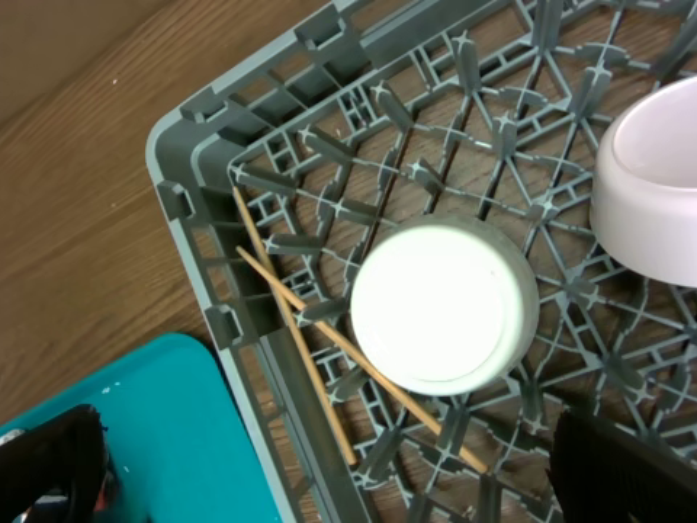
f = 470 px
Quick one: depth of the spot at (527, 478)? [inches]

13.2in

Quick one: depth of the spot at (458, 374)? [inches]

10.4in

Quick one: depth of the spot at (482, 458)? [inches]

13.6in

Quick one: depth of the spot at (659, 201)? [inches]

8.7in

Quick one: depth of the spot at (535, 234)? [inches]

12.9in

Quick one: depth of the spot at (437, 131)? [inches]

13.8in

